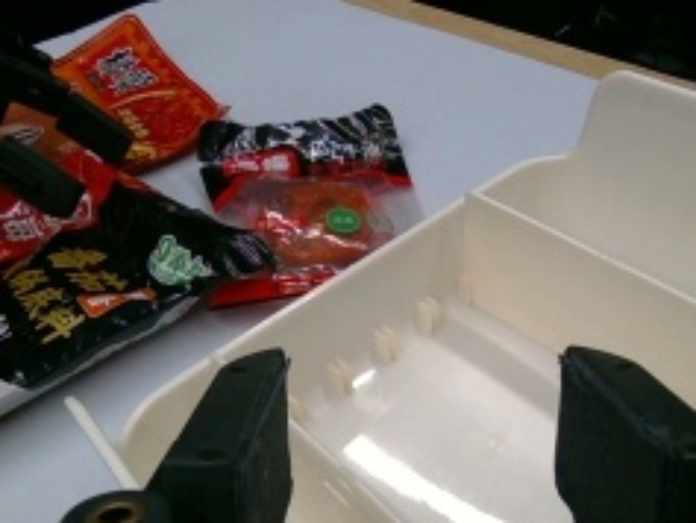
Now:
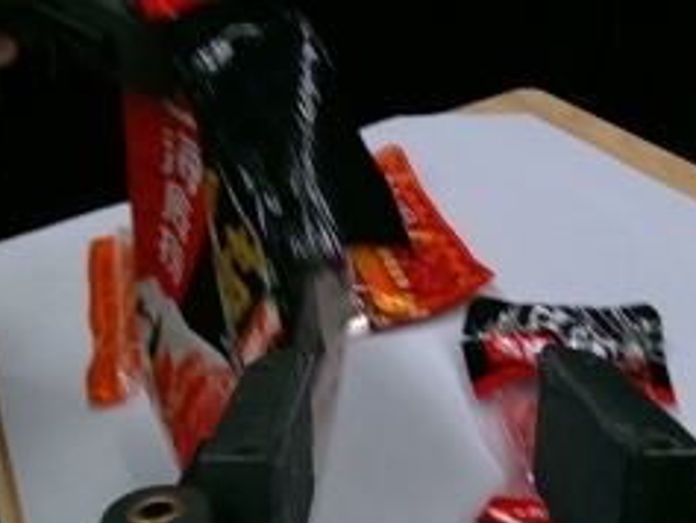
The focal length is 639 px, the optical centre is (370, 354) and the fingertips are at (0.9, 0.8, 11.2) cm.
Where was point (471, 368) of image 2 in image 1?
[209, 189]
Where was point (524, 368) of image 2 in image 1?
[257, 175]
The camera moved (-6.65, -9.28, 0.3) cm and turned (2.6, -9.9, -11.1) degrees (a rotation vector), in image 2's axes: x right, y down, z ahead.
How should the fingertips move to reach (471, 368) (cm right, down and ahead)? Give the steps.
In image 1: (209, 189)
Lens distortion: small
Without the rotation = (209, 189) rotated by (-2.6, 9.9, 11.1) degrees = (354, 207)
Parallax in y = 207 - 368 = -161 px
Pixels from centre = 207 - 354 = -147 px
Depth = (focal length * move down - pixels from centre * move ahead) / parallax = (639 * (-9.28) - (-147) * 0.3) / (-161) = (-5929.92 - (-44.1)) / (-161) = -5885.82 / (-161) = 36.6 cm
Right of the camera = (x - centre x) * depth / focal length = (471 - 370) * 36.6 / 639 = 5.8 cm
Down from the camera = (y - centre y) * depth / focal length = (368 - 354) * 36.6 / 639 = 0.8 cm
From the fingertips = (right, down, depth) - fingertips = (5.8, 0.8, 36.6) - (0.9, 0.8, 11.2) = (4.9, 0.0, 25.4) cm
Is that point where the fingertips would close? no
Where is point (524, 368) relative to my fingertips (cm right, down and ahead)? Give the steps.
In image 1: (257, 175)
Lens distortion: small
Without the rotation = (257, 175) rotated by (-2.6, 9.9, 11.1) degrees = (401, 200)
Parallax in y = 200 - 368 = -168 px
Pixels from centre = 200 - 354 = -154 px
Depth = (focal length * move down - pixels from centre * move ahead) / parallax = (639 * (-9.28) - (-154) * 0.3) / (-168) = (-5929.92 - (-46.2)) / (-168) = -5883.72 / (-168) = 35.0 cm
Right of the camera = (x - centre x) * depth / focal length = (524 - 370) * 35.0 / 639 = 8.4 cm
Down from the camera = (y - centre y) * depth / focal length = (368 - 354) * 35.0 / 639 = 0.8 cm
From the fingertips = (right, down, depth) - fingertips = (8.4, 0.8, 35.0) - (0.9, 0.8, 11.2) = (7.5, 0.0, 23.8) cm
Is that point where the fingertips would close? no
